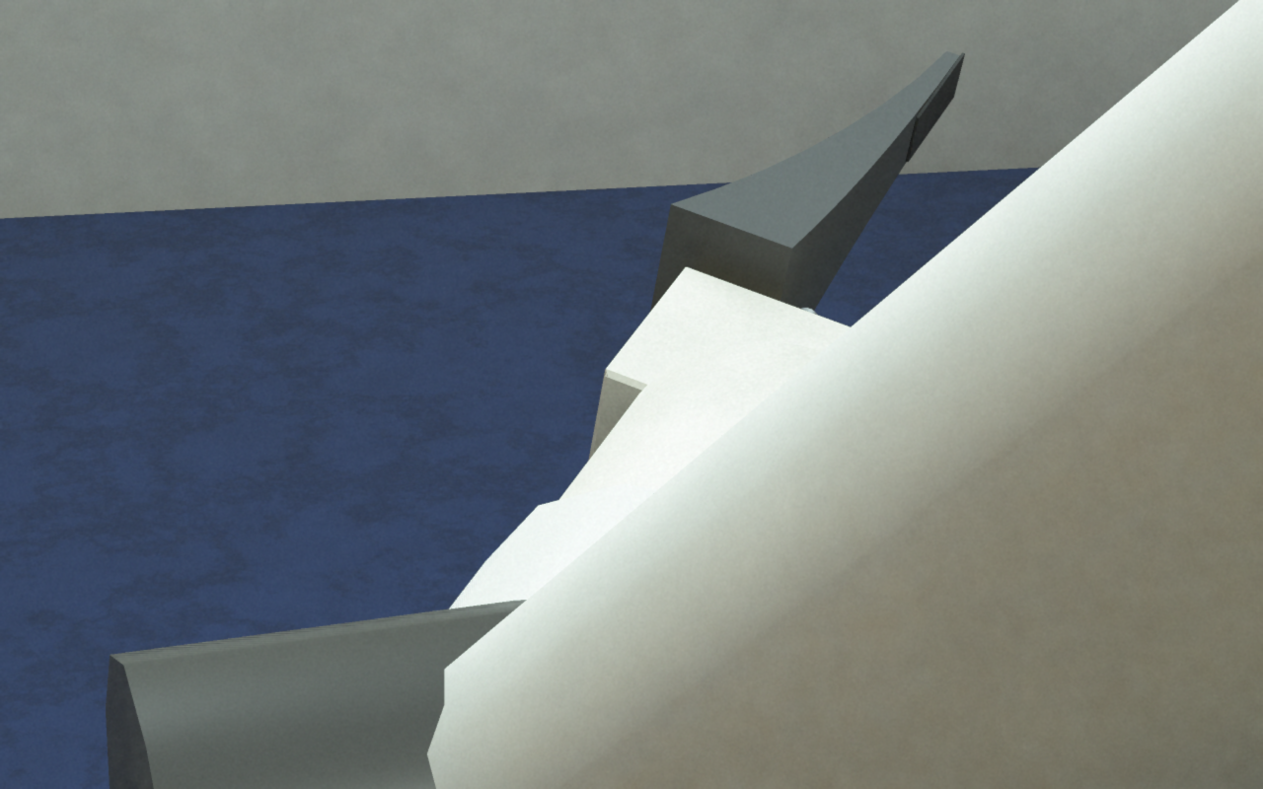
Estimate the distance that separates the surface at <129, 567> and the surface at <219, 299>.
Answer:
Approx. 1.9 feet
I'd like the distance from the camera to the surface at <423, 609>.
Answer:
Approx. 8.2 feet
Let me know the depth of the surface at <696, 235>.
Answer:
Approx. 2.0 feet
